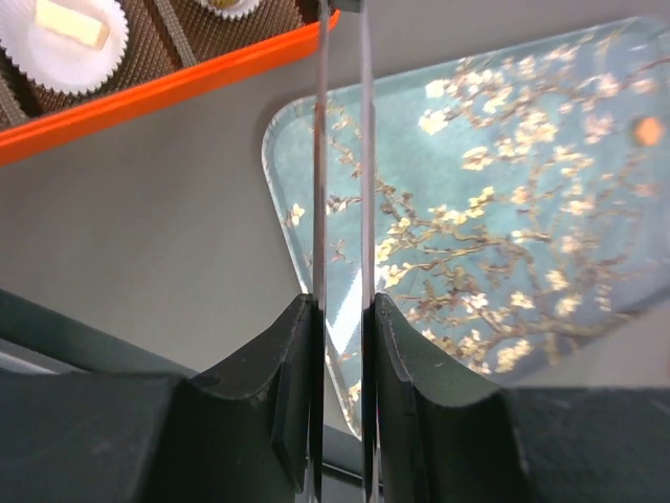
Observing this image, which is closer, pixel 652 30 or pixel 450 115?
pixel 450 115

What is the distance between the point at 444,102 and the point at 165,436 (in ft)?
1.224

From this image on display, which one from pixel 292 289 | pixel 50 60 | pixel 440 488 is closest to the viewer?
pixel 440 488

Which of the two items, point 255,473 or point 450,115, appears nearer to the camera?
point 255,473

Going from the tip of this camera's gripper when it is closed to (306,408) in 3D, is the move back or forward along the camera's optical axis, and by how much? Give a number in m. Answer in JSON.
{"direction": "back", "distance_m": 0.032}

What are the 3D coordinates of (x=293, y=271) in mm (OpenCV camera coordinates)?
(-39, 16, 338)

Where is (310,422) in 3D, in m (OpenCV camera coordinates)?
(-0.009, 0.052, 0.124)

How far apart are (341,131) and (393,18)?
0.355 ft

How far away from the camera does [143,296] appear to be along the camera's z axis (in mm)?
306

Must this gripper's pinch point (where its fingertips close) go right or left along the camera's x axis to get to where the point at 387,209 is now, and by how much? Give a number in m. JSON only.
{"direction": "right", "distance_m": 0.040}

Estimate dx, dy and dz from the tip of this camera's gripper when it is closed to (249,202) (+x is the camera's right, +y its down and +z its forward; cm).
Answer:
(-7.2, -5.8, 17.3)

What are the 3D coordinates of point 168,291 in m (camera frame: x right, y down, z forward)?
(-0.132, 0.030, 0.311)

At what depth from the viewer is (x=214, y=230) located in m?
0.317

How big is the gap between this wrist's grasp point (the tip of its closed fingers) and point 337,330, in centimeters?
20.9

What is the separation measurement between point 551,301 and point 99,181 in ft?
1.388

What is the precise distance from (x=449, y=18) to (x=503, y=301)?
26.6 cm

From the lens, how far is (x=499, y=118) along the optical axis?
380 millimetres

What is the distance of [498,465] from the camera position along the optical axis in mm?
35

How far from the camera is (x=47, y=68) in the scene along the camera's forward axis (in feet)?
0.820

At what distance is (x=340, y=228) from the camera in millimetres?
341

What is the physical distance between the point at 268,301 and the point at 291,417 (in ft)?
0.820

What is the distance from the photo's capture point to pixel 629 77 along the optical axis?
16.76 inches

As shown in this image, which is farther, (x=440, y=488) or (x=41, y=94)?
(x=41, y=94)

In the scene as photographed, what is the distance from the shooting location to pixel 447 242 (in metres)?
0.374

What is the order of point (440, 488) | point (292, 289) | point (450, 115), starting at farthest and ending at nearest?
point (450, 115) → point (292, 289) → point (440, 488)

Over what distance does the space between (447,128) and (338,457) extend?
0.317m

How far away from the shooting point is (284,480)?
3.18 inches
